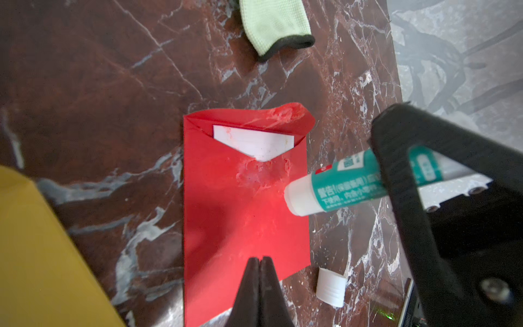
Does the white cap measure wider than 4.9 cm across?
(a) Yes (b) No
(b)

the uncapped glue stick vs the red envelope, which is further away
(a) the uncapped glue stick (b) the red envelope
(b)

